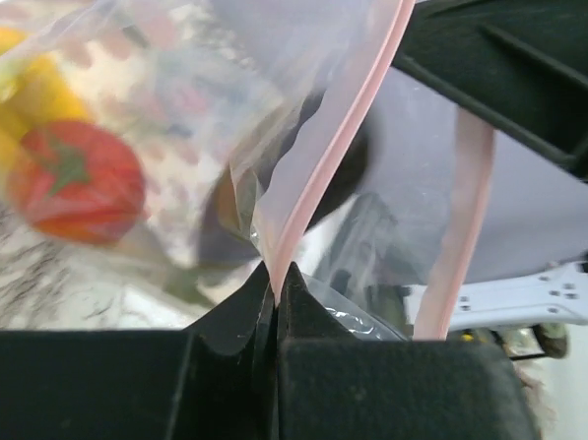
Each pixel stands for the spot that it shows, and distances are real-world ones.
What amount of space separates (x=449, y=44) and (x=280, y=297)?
98 mm

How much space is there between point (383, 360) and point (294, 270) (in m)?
0.096

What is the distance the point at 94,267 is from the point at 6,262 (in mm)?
73

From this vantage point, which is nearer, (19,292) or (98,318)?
(19,292)

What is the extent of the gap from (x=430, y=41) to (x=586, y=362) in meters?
2.590

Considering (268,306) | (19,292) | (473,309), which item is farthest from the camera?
(473,309)

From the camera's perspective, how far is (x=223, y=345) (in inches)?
2.68

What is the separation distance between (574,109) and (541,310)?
13.62 inches

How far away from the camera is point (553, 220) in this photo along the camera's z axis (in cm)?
63.5

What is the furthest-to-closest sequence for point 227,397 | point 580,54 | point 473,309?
point 473,309 → point 580,54 → point 227,397

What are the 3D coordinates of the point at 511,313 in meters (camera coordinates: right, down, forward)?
(0.234, 0.101, 0.410)

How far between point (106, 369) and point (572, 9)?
152mm

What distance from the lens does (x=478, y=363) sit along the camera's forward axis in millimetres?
32

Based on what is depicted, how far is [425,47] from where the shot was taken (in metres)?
0.126

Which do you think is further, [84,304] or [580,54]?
[84,304]

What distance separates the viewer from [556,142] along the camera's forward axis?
0.128m

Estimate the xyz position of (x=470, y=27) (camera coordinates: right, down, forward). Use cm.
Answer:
(5.7, -6.2, 12.2)

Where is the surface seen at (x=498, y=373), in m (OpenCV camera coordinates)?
(0.017, 0.013, 0.032)

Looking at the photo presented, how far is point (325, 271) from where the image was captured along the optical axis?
60.2 centimetres

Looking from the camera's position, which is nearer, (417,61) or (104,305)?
(417,61)

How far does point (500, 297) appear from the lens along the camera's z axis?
0.423m

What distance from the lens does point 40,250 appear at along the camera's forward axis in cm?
36.1

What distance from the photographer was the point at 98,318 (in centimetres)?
37.6
